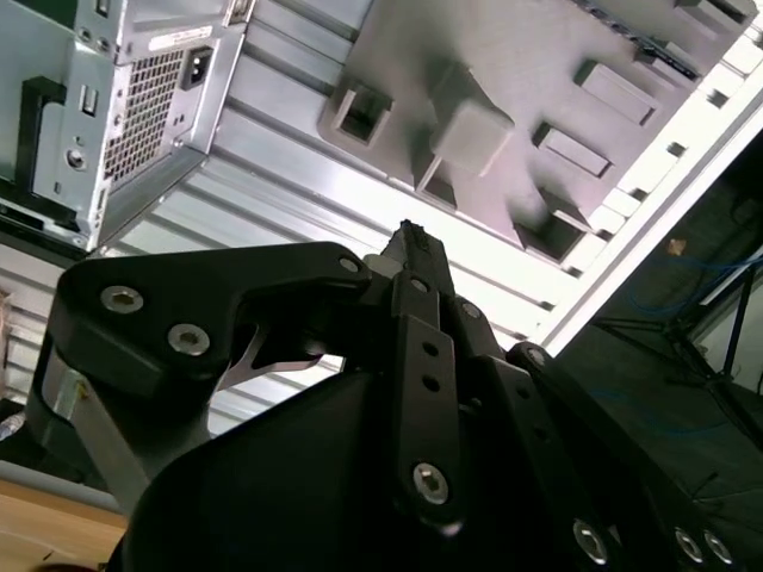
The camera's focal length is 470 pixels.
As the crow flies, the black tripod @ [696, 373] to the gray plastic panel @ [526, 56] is 1130 mm.
